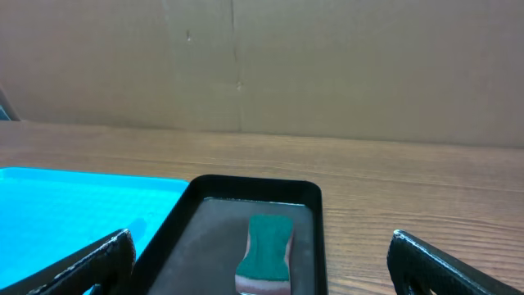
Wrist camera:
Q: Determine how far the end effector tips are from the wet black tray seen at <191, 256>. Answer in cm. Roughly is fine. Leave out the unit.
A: 25
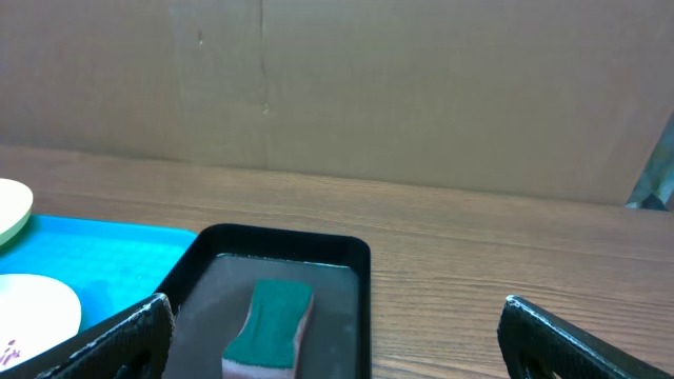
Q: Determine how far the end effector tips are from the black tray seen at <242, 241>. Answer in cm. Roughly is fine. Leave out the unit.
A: 32
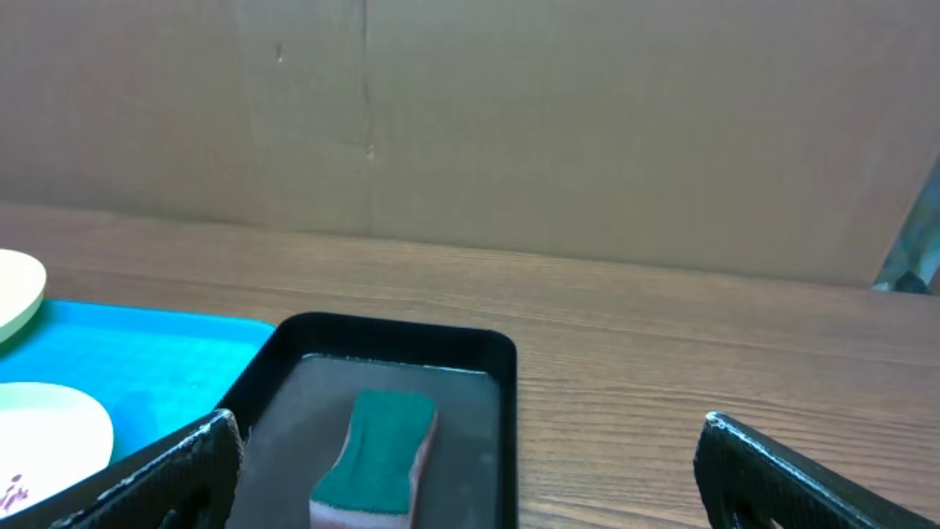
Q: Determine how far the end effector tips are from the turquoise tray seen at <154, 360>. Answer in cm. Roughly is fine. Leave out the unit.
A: 38
